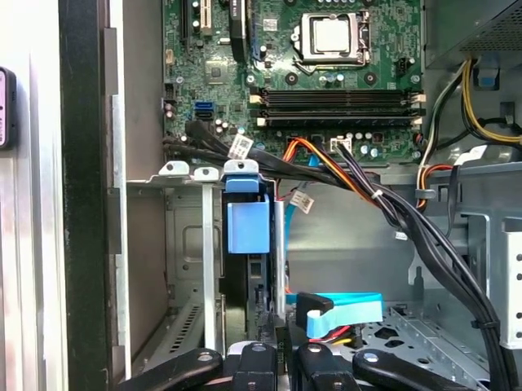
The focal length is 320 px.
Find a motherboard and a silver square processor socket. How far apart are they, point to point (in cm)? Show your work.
Motherboard: at (271, 71), depth ≈ 30.5 cm
Silver square processor socket: at (330, 32), depth ≈ 30.1 cm
Gap in the image plane ≈ 6.6 cm
Depth gap = 30.5 - 30.1 = 0.4 cm
Distance = sqrt(gap in the image plane^2 + depth gap^2) = sqrt(6.6^2 + 0.4^2) = 6.6 cm
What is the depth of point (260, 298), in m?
0.173
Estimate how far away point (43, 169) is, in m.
0.319
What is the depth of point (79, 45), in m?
0.145
